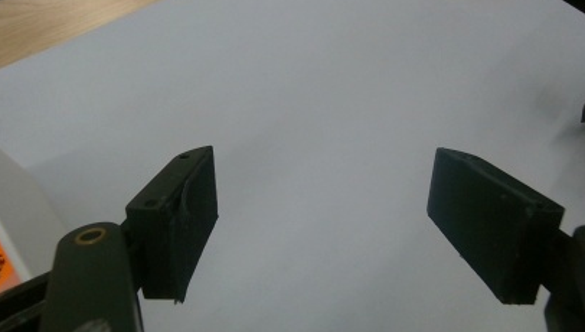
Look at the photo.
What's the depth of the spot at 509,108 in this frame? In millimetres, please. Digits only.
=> 311
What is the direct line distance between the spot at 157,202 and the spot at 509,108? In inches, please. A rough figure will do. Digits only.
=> 14
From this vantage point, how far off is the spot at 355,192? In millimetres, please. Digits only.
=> 244
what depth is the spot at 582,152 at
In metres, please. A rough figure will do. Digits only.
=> 0.30
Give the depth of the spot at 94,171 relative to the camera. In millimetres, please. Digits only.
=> 221
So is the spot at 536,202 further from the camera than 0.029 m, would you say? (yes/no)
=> yes
